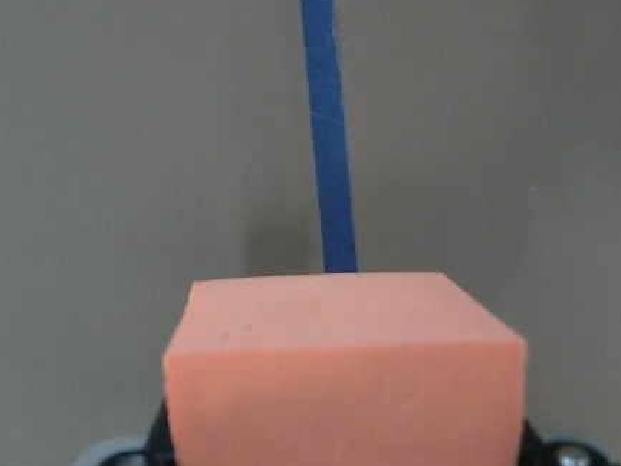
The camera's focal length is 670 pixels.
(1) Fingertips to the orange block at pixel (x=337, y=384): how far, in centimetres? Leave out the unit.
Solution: 5.1
